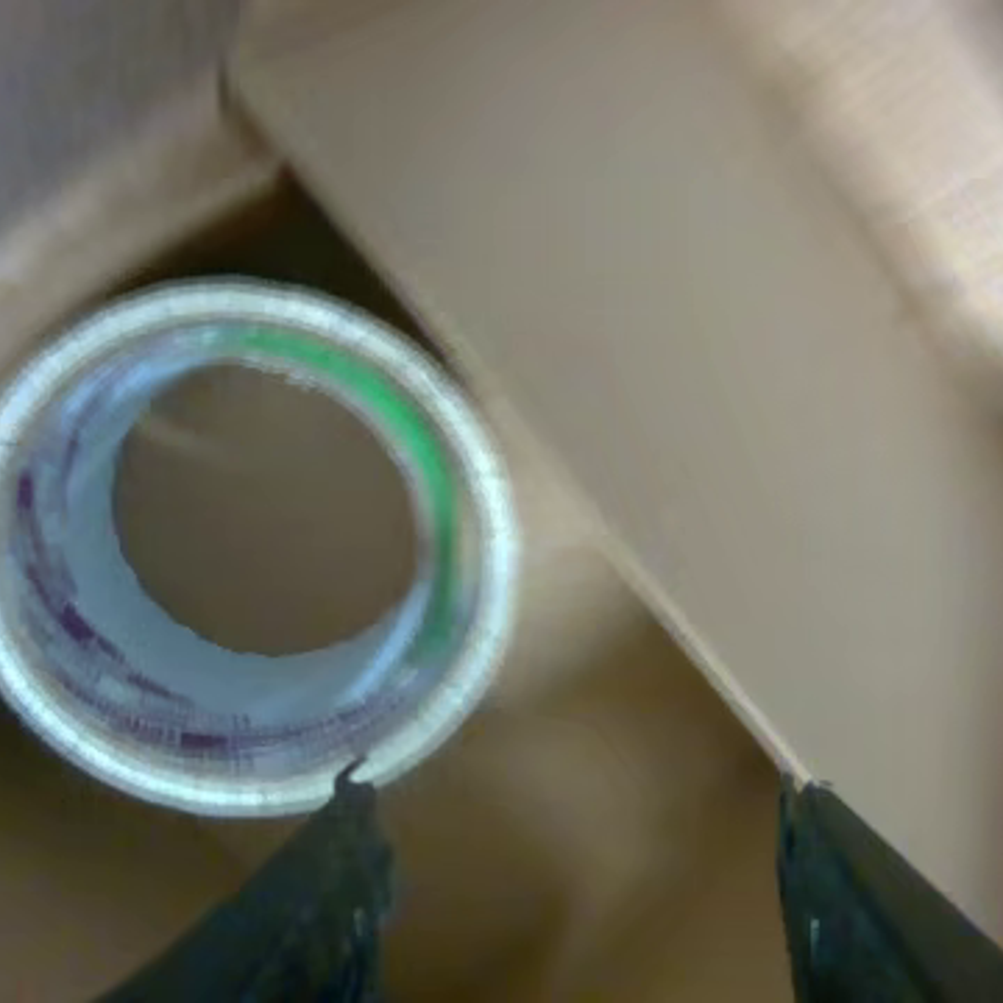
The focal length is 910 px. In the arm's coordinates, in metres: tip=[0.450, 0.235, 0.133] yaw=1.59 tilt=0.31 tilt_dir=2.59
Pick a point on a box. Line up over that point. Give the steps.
Box: at (890, 539)
Spot straight below the gripper: (499, 545)
Offset right in the image ≈ 0.076 m
Offset up in the image ≈ 0.012 m
Image right, in the arm's axes = (cos(yaw), sin(yaw)) = (cos(1.59), sin(1.59)) = (-0.019, 1.000)
Image up, in the arm's axes = (-sin(yaw), cos(yaw)) = (-1.000, -0.019)
Move = offset right · image right + offset up · image up = 0.076 · (-0.019, 1.000) + 0.012 · (-1.000, -0.019) = (-0.013, 0.076) m
Target = tip + move = (0.450, 0.235) + (-0.013, 0.076) = (0.437, 0.311) m
Distance to move = √((-0.013)² + 0.076²) = 0.077 m
Lined up before moving (within 0.02 m)? 0.077 ≥ 0.02, so no
